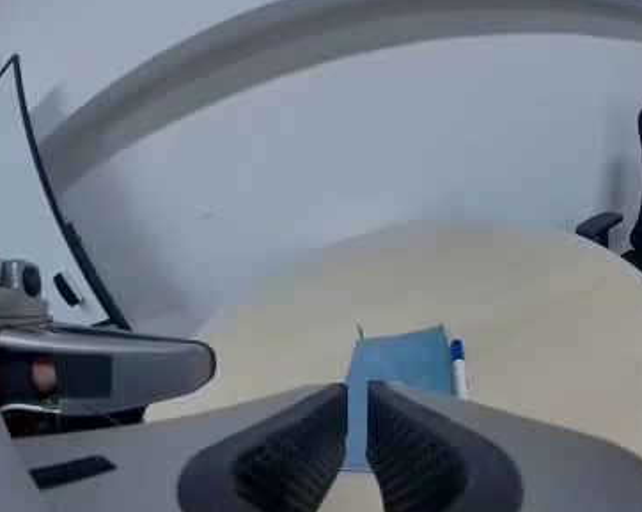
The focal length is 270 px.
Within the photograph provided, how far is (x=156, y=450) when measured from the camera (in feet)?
0.158

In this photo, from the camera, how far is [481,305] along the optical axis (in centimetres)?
42.0

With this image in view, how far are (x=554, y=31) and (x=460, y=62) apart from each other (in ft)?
1.562

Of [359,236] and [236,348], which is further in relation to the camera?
[359,236]

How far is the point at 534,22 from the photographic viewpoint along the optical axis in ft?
1.983

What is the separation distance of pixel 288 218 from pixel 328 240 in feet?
0.542

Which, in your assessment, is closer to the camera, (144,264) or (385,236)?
(385,236)

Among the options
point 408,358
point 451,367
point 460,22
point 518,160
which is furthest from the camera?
point 518,160

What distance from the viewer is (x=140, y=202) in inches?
37.45

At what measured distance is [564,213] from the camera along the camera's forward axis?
2.872ft

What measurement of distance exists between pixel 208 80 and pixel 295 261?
2.251 feet

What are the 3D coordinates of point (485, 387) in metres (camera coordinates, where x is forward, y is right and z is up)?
(0.288, 0.207, -0.173)

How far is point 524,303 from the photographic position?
0.377 meters

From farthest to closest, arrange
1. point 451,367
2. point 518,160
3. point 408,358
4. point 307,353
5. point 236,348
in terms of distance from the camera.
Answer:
point 518,160 → point 236,348 → point 307,353 → point 408,358 → point 451,367

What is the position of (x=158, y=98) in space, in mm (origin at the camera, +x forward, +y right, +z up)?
(805, -585, 545)

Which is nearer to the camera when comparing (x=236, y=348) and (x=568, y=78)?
(x=236, y=348)

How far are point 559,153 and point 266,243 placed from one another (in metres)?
1.220

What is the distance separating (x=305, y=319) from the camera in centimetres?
58.7

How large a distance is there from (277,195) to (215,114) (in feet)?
1.153

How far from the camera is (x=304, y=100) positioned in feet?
2.613

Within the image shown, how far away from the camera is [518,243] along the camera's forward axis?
53.9 centimetres

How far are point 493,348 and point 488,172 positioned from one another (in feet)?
2.524

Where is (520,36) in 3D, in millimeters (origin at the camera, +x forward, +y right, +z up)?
(638, 699, 807)
